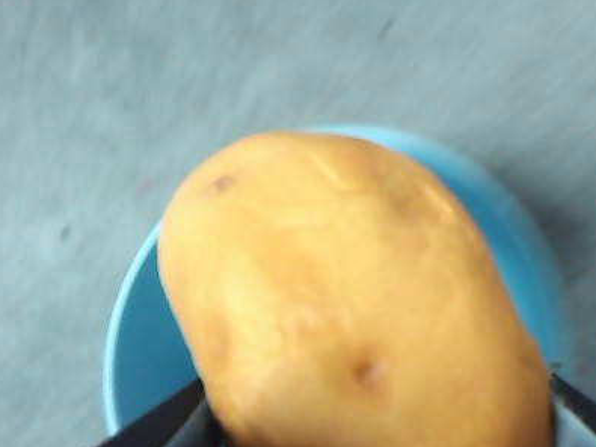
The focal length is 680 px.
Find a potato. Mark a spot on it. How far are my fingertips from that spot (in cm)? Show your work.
Where the fingertips would meet: at (388, 388), depth: about 13.4 cm
Potato: at (371, 369), depth: about 9.7 cm
Forward = object depth - fingertip depth = 9.7 - 13.4 = -3.7 cm
Right of the fingertips: about -0.2 cm
Down from the fingertips: about -1.0 cm
Total distance = sqrt(forward^2 + right^2 + down^2) = sqrt((-3.7)^2 + (-0.2)^2 + (-1.0)^2) = 3.8 cm
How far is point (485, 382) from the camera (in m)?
0.099
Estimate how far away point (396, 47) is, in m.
0.249
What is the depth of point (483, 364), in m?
0.100
